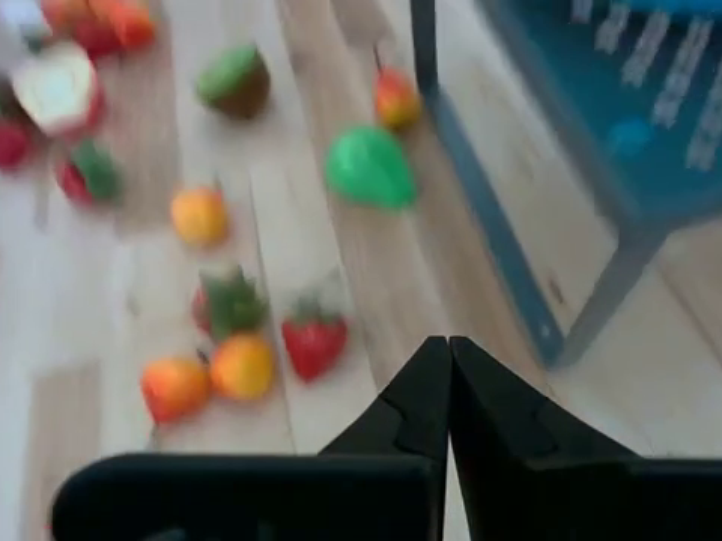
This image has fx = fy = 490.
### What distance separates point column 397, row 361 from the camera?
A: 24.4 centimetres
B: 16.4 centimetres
A

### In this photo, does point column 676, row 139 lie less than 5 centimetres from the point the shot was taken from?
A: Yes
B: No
B

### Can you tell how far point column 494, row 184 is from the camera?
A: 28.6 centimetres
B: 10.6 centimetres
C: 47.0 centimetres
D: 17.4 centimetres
A

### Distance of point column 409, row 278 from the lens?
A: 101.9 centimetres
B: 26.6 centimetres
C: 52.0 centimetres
B

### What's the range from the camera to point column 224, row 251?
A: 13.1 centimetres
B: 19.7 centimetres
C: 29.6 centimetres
C

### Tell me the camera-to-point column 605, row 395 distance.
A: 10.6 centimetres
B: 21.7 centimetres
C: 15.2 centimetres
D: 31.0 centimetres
B

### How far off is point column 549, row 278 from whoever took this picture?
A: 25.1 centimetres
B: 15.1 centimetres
A

